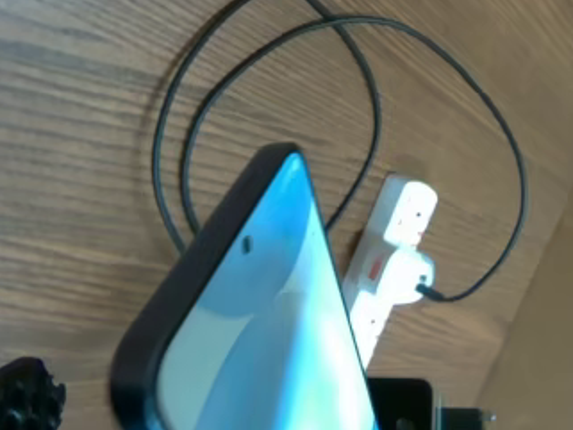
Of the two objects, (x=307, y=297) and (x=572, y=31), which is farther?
(x=572, y=31)

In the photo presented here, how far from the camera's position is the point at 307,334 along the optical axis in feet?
0.435

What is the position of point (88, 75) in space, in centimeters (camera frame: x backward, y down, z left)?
(-32.2, -7.6, 10.7)

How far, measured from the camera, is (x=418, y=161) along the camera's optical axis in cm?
53.6

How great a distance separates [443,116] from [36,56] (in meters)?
0.360

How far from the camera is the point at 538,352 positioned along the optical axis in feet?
2.560

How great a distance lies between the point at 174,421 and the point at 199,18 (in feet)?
0.994

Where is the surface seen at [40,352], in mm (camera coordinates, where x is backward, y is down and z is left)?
(-368, 83, 147)

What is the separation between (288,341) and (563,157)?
0.717 meters

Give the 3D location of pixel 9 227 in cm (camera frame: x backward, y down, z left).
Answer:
(-32.9, 0.6, 14.9)

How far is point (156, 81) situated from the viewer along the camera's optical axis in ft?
1.139

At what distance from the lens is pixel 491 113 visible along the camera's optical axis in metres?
0.584

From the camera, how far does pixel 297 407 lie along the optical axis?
12.5 centimetres

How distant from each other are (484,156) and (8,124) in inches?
18.31

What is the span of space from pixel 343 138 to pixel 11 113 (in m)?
0.243

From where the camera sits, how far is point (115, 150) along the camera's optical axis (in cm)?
34.8

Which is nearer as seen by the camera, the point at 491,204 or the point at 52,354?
the point at 52,354

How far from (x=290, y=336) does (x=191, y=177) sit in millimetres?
277

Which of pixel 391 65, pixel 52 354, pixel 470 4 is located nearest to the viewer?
pixel 52 354

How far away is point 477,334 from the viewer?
0.756 metres

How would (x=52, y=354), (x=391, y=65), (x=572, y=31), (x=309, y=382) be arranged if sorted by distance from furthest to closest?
(x=572, y=31)
(x=391, y=65)
(x=52, y=354)
(x=309, y=382)

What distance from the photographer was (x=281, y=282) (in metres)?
0.121

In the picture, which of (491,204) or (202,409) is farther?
(491,204)
